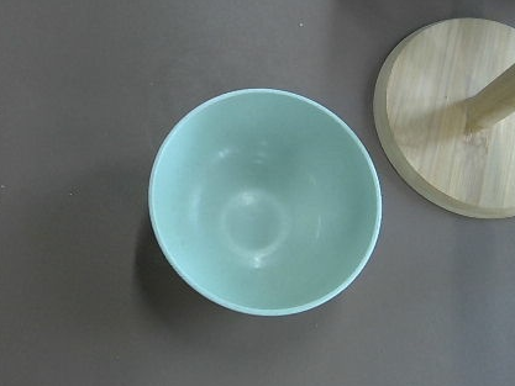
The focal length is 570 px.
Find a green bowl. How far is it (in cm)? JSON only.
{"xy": [266, 199], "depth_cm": 37.1}
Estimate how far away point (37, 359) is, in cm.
34.7
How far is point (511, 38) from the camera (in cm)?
41.8
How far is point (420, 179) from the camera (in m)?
0.387
